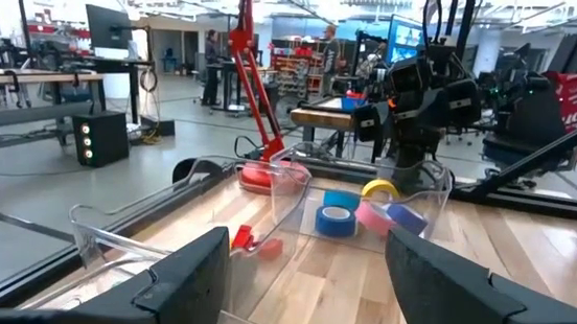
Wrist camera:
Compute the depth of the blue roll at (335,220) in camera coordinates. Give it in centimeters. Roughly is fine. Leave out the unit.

49

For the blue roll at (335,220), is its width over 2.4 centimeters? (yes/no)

yes

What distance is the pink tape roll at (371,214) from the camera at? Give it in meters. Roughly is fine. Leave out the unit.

0.50

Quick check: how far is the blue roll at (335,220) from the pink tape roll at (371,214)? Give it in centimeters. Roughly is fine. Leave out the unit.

6

